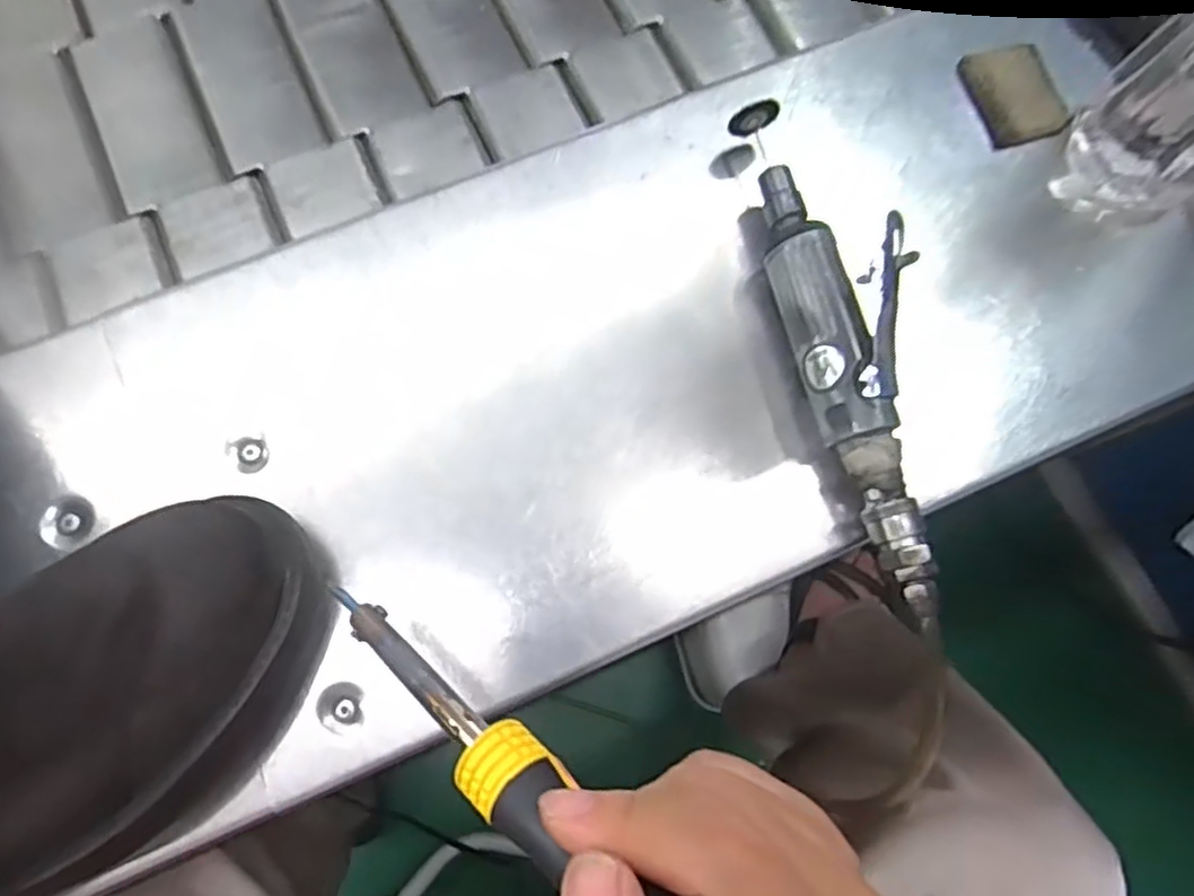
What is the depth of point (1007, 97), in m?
0.400
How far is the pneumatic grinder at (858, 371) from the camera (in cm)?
34.4
